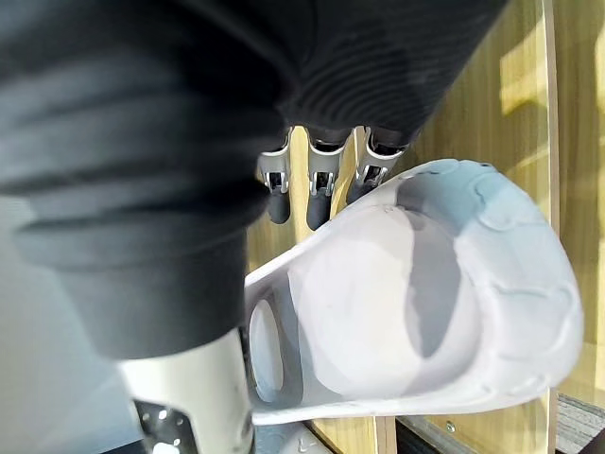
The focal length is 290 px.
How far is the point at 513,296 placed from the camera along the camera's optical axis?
9.3 cm

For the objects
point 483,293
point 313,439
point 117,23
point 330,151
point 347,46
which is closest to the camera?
point 117,23

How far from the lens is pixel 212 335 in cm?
5.6

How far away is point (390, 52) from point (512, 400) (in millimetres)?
118

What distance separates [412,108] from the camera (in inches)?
3.14

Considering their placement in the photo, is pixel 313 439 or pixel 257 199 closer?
pixel 257 199

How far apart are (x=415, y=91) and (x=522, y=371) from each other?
0.10 m

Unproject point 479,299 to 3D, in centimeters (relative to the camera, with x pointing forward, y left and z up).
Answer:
(9.7, -6.3, -2.1)

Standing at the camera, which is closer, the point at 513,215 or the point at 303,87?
the point at 303,87

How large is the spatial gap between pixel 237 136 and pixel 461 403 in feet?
0.40

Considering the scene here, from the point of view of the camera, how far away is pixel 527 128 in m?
0.21

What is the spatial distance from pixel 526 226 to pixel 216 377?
10.4 centimetres

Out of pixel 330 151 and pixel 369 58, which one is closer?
pixel 369 58

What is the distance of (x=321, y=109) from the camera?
0.235 feet

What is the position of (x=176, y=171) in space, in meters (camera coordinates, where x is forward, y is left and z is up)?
(0.043, 0.018, 0.010)

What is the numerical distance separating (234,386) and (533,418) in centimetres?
31.8

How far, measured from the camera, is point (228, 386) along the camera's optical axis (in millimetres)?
62

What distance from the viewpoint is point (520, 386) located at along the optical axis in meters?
0.10

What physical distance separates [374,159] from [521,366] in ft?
0.30

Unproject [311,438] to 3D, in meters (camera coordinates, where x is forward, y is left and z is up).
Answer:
(0.220, -0.014, -0.154)

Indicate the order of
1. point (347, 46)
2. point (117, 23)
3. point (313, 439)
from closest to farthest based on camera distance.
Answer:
point (117, 23) < point (347, 46) < point (313, 439)

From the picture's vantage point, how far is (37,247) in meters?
0.04

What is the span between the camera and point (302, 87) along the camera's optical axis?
0.200ft
